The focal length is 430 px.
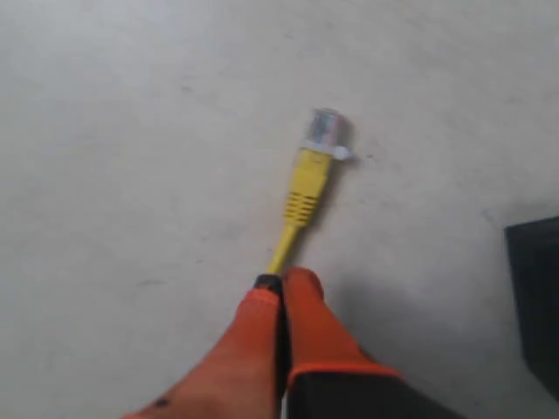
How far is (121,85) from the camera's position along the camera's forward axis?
0.155 metres

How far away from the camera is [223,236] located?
0.158 meters

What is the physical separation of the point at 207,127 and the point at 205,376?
9.9cm

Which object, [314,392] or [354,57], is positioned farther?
[354,57]

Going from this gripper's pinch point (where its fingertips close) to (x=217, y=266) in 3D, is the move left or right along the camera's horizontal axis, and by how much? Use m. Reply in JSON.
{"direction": "left", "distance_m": 0.024}

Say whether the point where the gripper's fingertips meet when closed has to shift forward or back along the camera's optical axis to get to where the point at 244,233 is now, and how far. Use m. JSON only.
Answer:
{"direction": "forward", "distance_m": 0.037}

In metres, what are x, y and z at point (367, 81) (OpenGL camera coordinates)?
(0.030, 0.038, -0.148)

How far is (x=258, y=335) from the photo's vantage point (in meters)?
0.084

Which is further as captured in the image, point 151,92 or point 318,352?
point 151,92

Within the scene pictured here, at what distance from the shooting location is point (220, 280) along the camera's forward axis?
160 mm

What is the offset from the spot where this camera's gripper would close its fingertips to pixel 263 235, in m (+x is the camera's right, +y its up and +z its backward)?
(-0.007, 0.018, -0.037)

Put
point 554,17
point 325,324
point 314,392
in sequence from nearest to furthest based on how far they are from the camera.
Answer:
point 314,392 < point 325,324 < point 554,17

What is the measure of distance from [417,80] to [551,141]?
4.8 cm

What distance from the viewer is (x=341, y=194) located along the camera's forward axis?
0.153 metres

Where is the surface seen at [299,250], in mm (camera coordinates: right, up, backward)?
(8, -21, -156)

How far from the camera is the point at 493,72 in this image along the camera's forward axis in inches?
5.65

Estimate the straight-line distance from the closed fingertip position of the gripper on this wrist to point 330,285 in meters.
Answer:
0.041

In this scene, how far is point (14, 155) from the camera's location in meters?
0.162

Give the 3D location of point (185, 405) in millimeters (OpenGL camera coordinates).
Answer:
(-13, -31, -62)

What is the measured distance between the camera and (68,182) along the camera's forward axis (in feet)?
0.528

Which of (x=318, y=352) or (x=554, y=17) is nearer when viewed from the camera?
(x=318, y=352)

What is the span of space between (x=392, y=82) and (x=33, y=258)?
14.8cm

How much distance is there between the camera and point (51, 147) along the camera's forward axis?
0.525 feet

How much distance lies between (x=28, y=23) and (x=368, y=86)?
12.3 centimetres

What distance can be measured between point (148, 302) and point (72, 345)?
0.118ft

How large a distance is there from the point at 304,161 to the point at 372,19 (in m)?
0.053

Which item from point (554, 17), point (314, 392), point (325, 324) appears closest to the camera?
point (314, 392)
